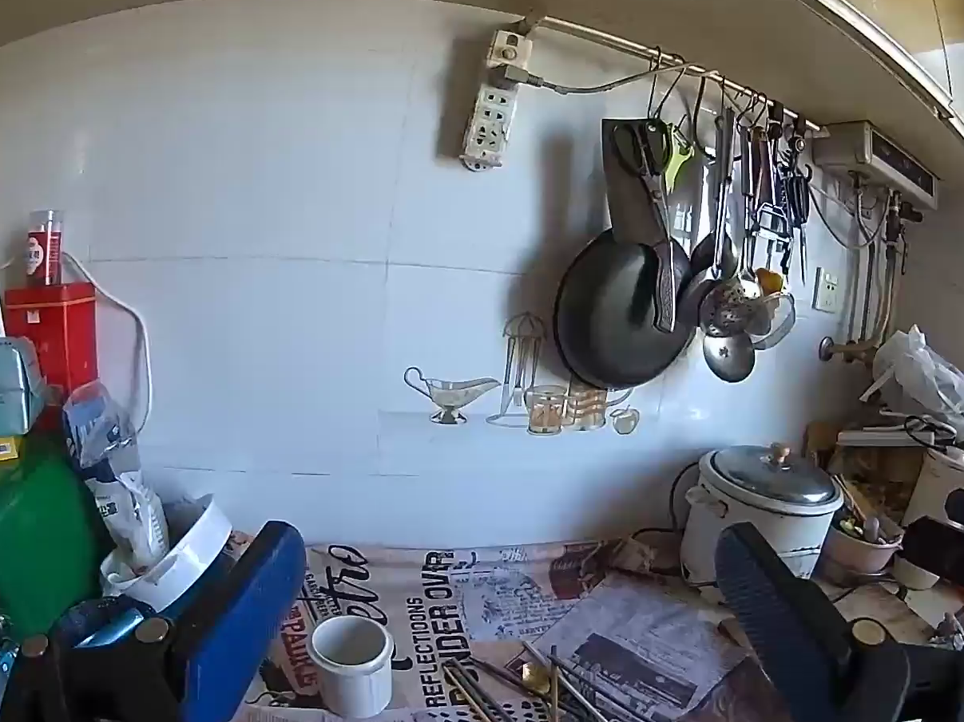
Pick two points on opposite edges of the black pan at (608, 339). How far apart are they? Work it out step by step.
Actual size ≈ 15.3 cm
Edges: (558, 349), (655, 288)
Size in pixels = sqrt((655 - 558)^2 + (349 - 288)^2) = 115 px
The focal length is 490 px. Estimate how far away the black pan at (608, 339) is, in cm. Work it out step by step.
Depth = focal length * actual size / size in pixels = 490 * 15.3 / 115 = 65.2 cm
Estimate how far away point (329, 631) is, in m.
0.456
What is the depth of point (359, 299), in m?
0.600
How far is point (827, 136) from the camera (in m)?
0.689
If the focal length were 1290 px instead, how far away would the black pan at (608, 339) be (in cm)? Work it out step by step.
Depth = focal length * actual size / size in pixels = 1290 * 15.3 / 115 = 171.6 cm
